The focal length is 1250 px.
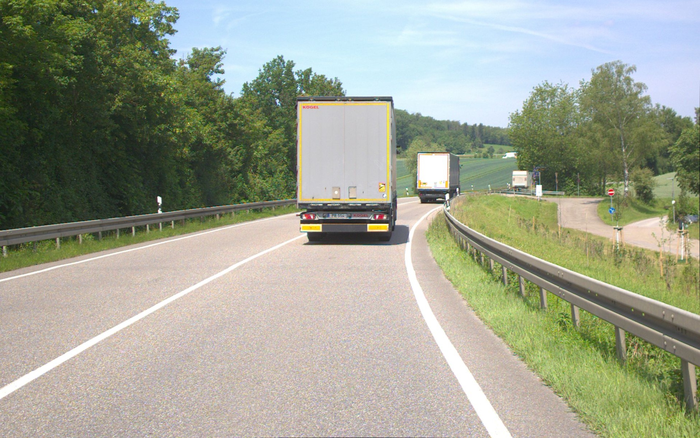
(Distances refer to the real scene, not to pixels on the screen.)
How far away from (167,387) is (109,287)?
32.2 ft

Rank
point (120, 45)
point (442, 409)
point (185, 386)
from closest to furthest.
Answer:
point (442, 409) < point (185, 386) < point (120, 45)

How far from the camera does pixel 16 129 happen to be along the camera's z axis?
35.3 metres

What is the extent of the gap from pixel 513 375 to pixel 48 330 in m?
5.59

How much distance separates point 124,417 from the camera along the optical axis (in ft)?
27.5

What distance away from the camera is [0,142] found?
114 ft

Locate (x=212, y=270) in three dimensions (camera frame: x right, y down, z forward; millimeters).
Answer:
(-2500, 1023, 23122)

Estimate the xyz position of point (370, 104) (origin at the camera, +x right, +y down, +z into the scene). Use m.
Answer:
(0.61, -2.83, 32.52)

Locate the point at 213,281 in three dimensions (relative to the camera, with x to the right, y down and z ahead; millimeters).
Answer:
(-2184, 1085, 20349)

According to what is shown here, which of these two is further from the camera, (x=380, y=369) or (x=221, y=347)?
(x=221, y=347)

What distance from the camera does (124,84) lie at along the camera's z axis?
143ft

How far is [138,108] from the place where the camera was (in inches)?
1796

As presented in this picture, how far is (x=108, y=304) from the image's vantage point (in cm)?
1651

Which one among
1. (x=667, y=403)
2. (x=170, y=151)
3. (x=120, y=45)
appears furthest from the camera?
(x=170, y=151)

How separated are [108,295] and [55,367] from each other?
23.4ft

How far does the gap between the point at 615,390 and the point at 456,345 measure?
12.1 feet

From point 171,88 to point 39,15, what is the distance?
14957 millimetres

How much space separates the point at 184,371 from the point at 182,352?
110 centimetres

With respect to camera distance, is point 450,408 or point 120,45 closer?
point 450,408

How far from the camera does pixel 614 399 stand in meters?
8.52

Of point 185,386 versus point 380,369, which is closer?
point 185,386

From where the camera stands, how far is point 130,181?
154ft

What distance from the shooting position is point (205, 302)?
1670 centimetres
